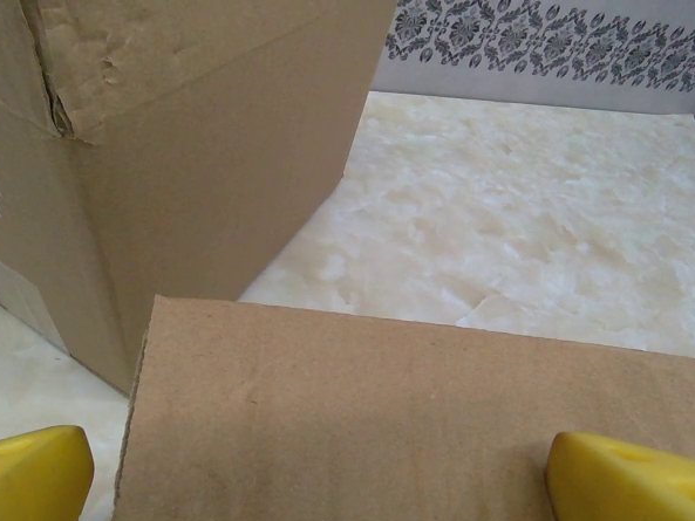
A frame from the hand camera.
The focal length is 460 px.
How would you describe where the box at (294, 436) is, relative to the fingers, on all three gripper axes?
0 cm to the left, 1 cm up, 1 cm back

